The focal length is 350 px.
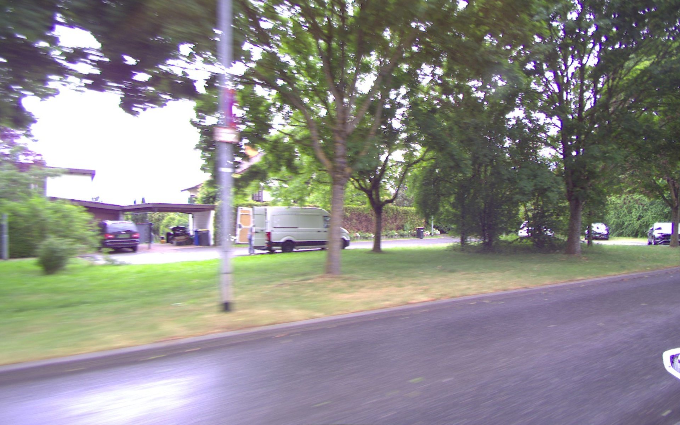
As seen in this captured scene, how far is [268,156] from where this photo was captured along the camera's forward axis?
31.6 ft

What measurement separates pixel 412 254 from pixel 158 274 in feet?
28.0

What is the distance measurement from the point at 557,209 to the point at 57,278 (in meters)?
18.4

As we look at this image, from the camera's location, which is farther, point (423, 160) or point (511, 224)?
point (511, 224)

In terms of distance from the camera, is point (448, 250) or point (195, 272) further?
point (448, 250)

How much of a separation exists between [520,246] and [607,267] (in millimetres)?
7912

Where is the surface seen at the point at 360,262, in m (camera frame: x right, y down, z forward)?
(0.55, 1.43, 10.95)

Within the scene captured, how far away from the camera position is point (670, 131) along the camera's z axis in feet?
46.3

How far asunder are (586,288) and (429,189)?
1083 centimetres

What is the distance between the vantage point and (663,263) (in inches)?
432

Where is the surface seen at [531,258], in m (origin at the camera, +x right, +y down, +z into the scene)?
(6.69, 1.48, 12.32)

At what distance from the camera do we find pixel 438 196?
68.9ft

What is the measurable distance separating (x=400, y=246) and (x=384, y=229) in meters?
13.8

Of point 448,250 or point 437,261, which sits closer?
point 437,261

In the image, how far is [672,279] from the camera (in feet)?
28.3

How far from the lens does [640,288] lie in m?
7.51

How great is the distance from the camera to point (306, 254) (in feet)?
44.1

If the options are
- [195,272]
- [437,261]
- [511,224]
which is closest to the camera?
[195,272]

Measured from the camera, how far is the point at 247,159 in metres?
9.57

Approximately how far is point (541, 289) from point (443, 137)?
4965mm

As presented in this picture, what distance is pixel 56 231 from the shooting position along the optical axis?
11301 millimetres

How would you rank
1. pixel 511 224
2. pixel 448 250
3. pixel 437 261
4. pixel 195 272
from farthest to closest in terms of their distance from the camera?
pixel 511 224 → pixel 448 250 → pixel 437 261 → pixel 195 272

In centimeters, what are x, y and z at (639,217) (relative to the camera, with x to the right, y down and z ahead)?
(2888, 23, 3388)
